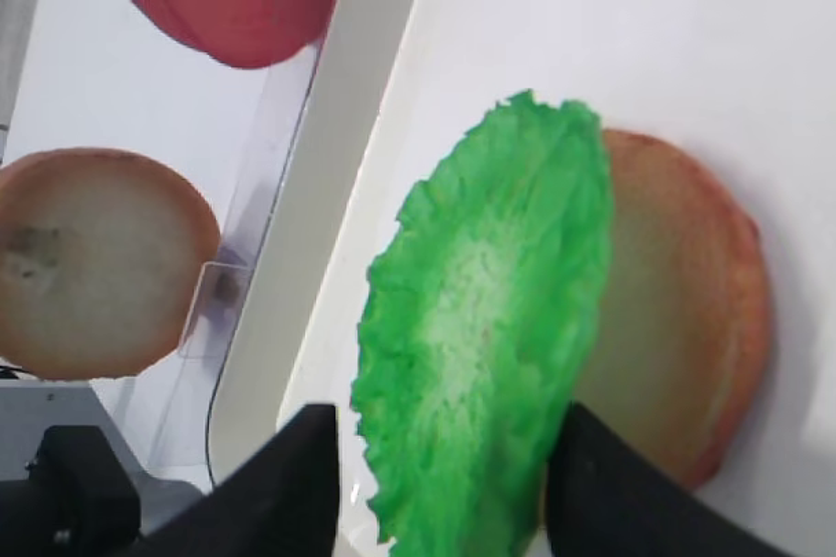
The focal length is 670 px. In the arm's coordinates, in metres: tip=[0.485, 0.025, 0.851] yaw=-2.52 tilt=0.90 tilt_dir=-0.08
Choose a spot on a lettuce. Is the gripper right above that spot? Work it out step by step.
Lettuce: pixel (476, 344)
Spot straight below the gripper: (441, 446)
Gap right in the image ≈ 0.008 m
Gap up in the image ≈ 0.018 m
Image right, in the arm's axes = (cos(yaw), sin(yaw)) = (cos(-2.52), sin(-2.52)) = (-0.813, -0.582)
Image up, in the arm's axes = (-sin(yaw), cos(yaw)) = (0.582, -0.813)
Move = gap right * image right + gap up * image up = 0.008 * (-0.813, -0.582) + 0.018 * (0.582, -0.813) = (0.004, -0.019) m
Goal = tip + move = (0.485, 0.025) + (0.004, -0.019) = (0.489, 0.006) m
Distance to move = sqrt(0.004^2 + (-0.019)^2) = 0.019 m
Lined up (within 0.02 m)? 0.019 < 0.02, so yes
